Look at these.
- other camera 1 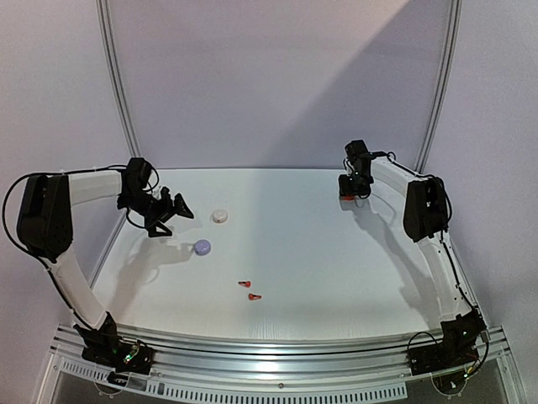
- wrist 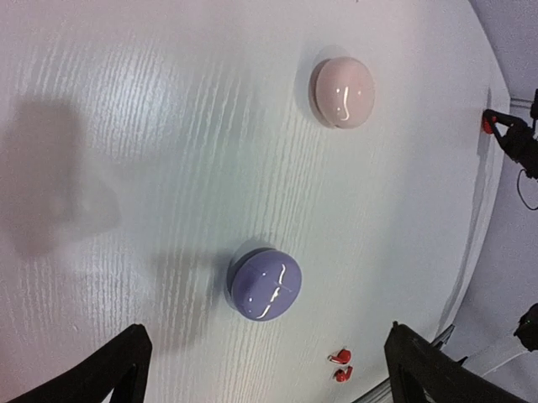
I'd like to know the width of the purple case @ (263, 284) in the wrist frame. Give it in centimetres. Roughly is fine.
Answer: 5 cm
